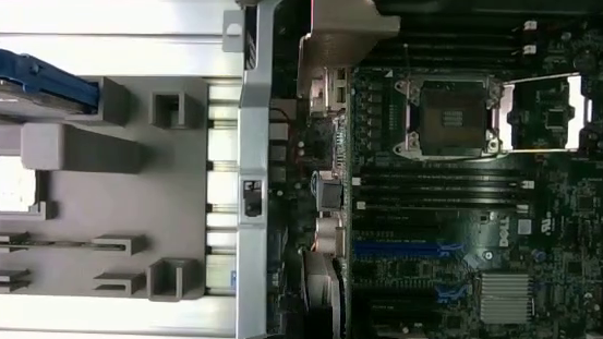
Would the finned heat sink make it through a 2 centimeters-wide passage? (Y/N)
N.

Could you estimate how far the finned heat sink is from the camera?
That's 38 centimeters.

